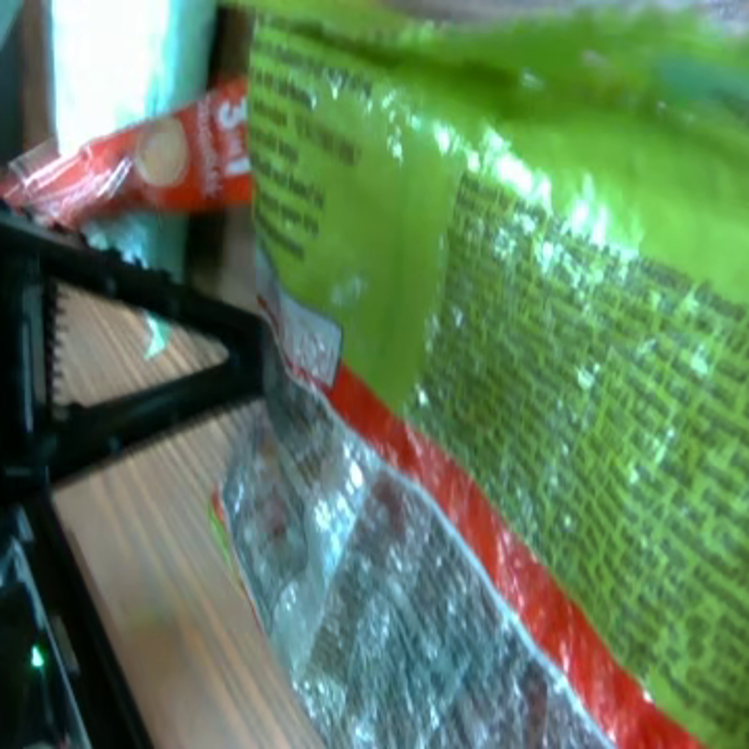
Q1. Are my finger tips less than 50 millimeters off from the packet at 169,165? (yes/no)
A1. No

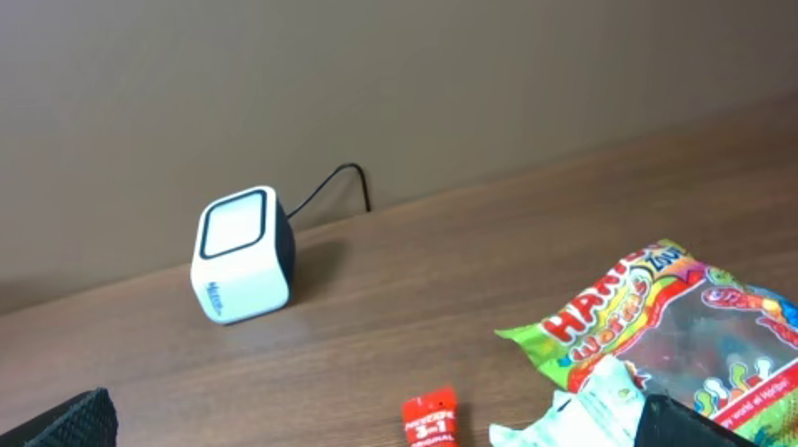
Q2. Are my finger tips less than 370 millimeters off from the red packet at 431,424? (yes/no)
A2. Yes

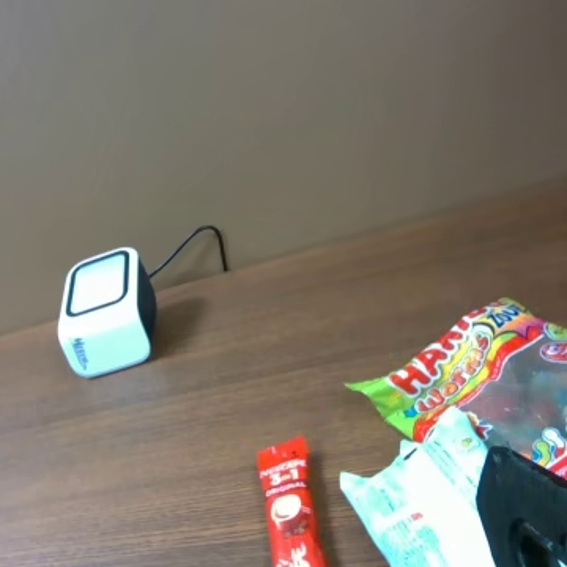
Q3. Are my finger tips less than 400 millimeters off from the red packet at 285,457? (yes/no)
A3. Yes

